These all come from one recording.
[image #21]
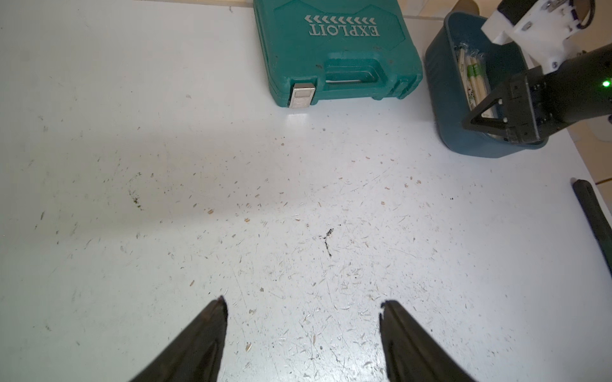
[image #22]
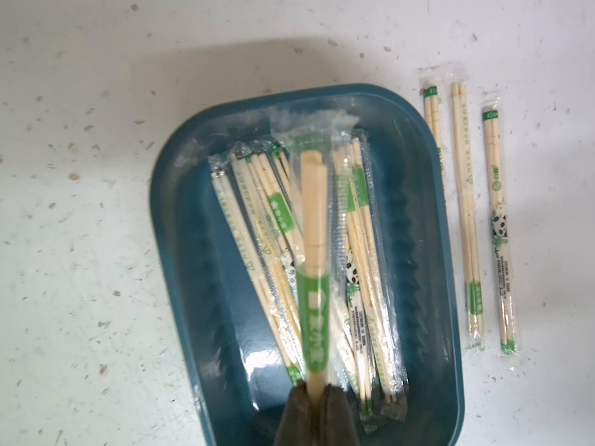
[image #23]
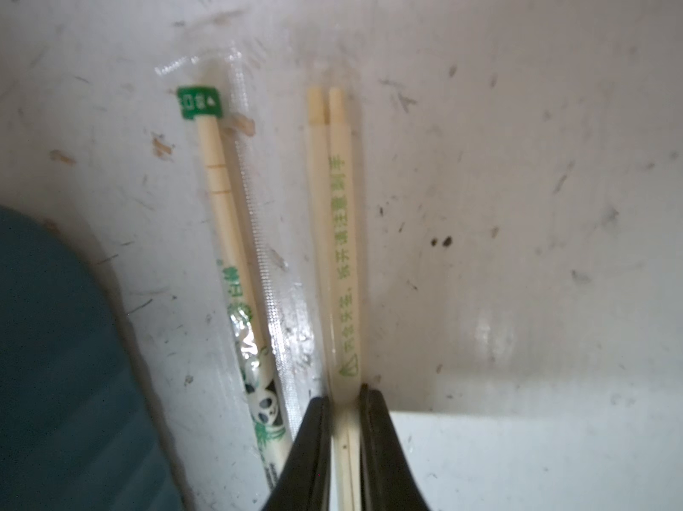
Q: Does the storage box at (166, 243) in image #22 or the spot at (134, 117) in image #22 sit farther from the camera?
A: The spot at (134, 117) in image #22
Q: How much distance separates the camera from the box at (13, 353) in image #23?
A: 6.7 cm
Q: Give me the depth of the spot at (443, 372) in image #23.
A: 9.0 cm
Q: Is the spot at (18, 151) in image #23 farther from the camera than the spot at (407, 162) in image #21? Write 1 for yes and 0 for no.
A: 0
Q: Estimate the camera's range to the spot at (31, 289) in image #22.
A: 22.1 cm
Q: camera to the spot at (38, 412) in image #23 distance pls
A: 7.0 cm
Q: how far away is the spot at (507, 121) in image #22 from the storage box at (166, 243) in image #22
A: 27.3 cm
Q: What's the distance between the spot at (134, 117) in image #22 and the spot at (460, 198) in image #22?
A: 25.5 cm
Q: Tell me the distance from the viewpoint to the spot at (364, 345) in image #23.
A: 8.9 cm
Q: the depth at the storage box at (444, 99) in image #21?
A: 36.1 cm
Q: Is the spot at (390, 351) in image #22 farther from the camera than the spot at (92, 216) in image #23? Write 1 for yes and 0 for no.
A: 1
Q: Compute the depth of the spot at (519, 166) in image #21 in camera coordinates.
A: 40.5 cm
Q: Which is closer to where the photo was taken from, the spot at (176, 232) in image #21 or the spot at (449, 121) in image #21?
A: The spot at (176, 232) in image #21
